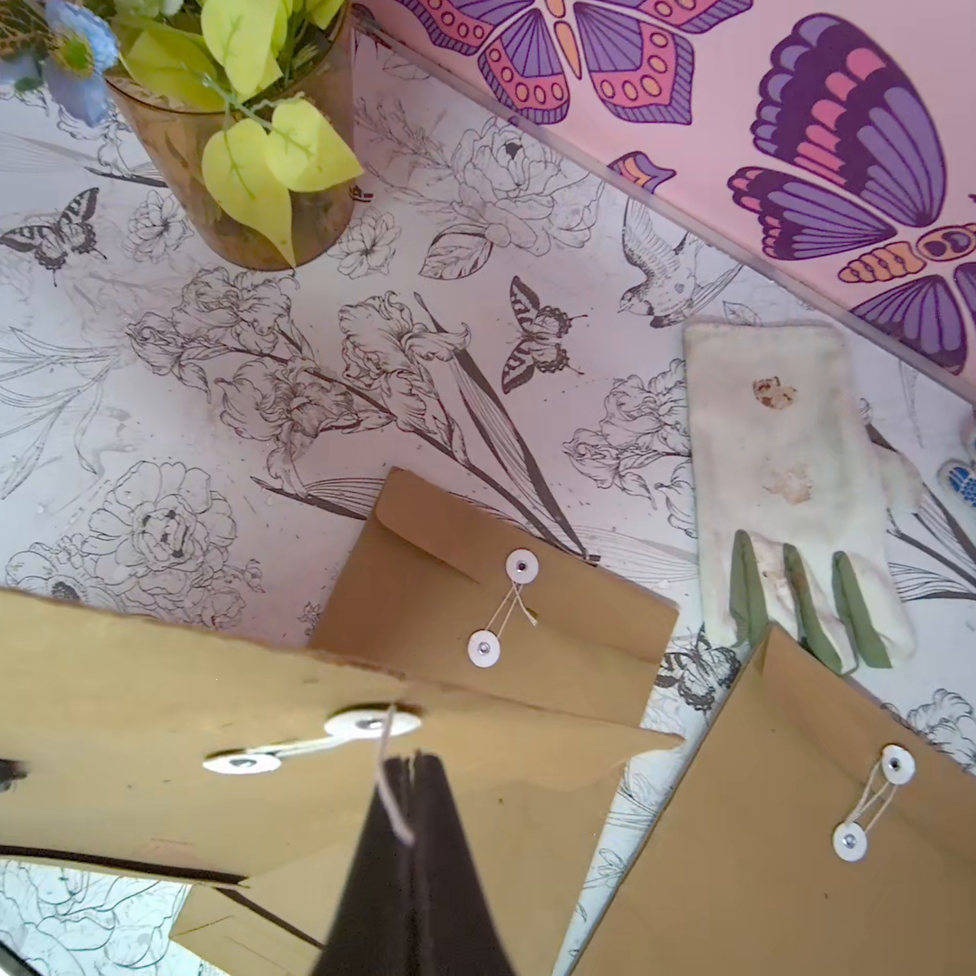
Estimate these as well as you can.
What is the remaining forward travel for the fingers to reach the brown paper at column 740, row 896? about 15.8 centimeters
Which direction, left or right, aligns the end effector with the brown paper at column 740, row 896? right
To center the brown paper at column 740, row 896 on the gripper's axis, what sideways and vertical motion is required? right: 22.7 centimeters / down: 32.3 centimeters
